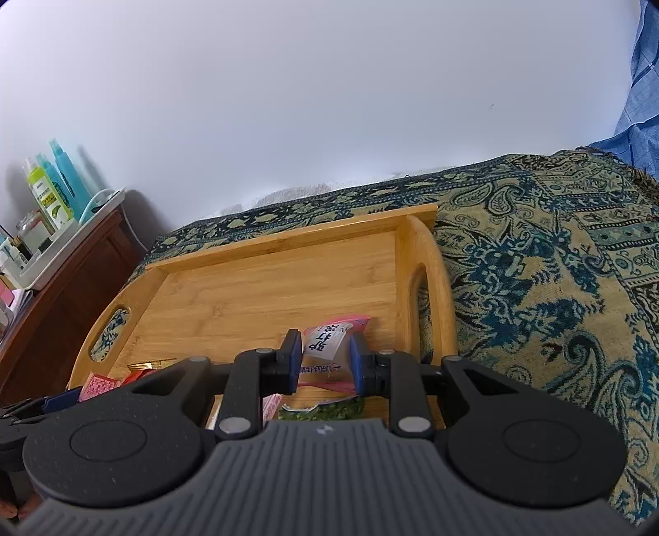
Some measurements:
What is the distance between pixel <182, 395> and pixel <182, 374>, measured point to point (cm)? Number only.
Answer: 1.5
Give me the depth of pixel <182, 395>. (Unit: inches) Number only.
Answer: 2.6
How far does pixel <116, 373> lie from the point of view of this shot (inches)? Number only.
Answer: 9.9
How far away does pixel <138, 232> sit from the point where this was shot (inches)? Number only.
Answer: 24.8
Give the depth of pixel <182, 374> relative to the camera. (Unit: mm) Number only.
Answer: 79
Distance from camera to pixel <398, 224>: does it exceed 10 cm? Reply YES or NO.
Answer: YES
